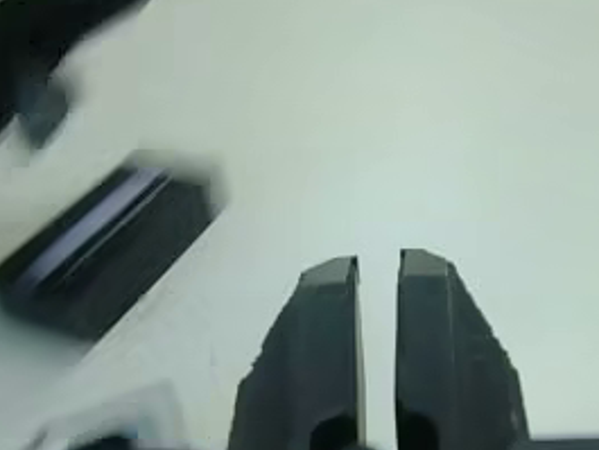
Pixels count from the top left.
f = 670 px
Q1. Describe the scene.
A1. A wrist camera looks at a pale, mostly empty surface, with two dark gripper fingers at the bottom. On the left is a blurry black object with a light purplish strip along it. Other blurry dark and pale items are partly visible at the left edges.

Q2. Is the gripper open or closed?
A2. The gripper is slightly open, with a narrow gap between its fingers.

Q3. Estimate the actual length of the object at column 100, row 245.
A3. 11.6 centimetres.

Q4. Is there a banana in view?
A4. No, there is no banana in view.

